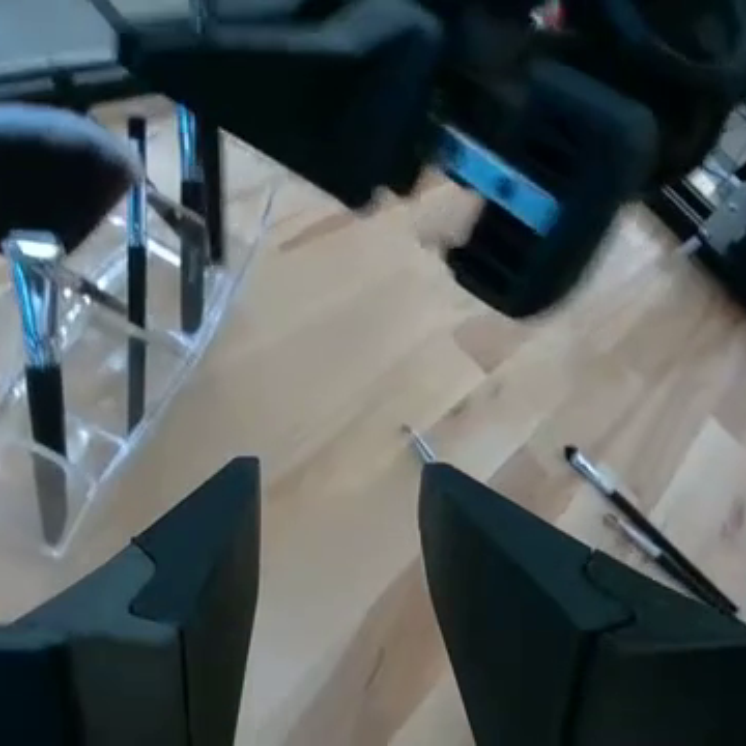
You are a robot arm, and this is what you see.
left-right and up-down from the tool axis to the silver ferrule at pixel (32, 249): 93 mm left, 22 mm up
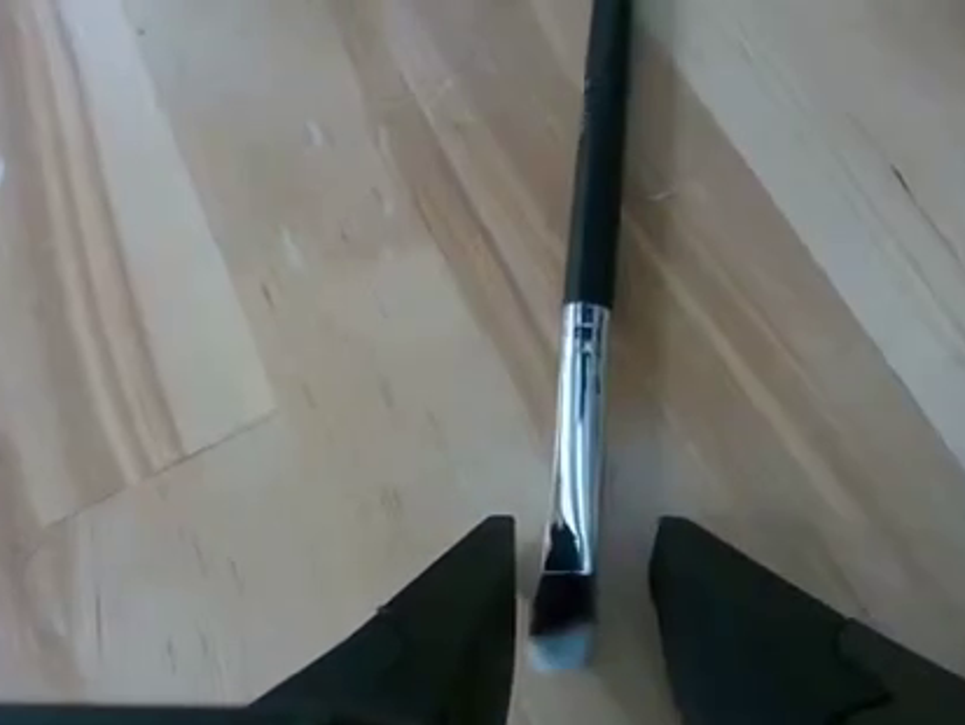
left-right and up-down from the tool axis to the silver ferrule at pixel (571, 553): 5 mm left, 3 mm up
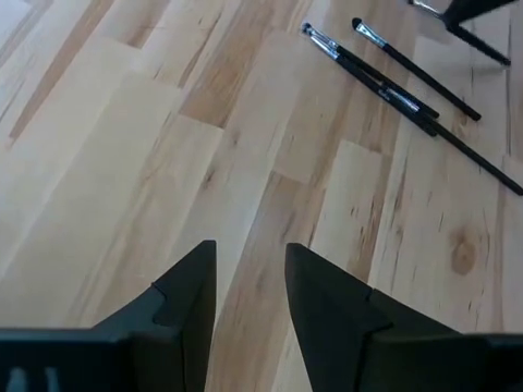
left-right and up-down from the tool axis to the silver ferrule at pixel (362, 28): 115 mm right, 93 mm up
